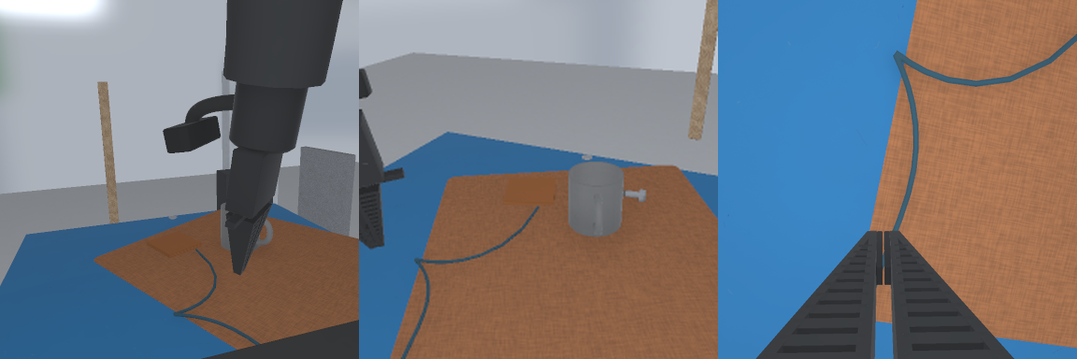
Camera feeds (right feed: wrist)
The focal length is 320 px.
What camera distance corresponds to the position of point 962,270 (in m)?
0.248

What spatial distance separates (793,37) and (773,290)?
179 millimetres

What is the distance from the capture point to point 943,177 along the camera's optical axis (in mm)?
237

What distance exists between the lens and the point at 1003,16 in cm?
22.8

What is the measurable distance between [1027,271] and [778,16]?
261 mm

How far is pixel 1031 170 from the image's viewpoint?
24.5 cm

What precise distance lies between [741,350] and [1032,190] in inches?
9.86

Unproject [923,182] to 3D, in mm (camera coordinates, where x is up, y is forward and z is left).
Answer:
(-3, 235, -19)

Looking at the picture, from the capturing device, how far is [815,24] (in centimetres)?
21.1

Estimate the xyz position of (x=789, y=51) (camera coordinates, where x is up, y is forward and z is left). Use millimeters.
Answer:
(86, 211, 73)

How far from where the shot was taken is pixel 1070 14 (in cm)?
23.4

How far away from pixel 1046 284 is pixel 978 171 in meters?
0.111

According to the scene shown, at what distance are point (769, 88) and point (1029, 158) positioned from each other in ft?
0.638

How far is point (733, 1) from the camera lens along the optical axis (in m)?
0.203

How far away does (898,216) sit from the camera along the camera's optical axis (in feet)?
0.765

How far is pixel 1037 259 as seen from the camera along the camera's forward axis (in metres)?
0.256

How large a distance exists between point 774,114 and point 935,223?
0.139 m

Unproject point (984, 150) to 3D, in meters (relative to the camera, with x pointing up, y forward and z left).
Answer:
(0.021, 0.238, -0.065)
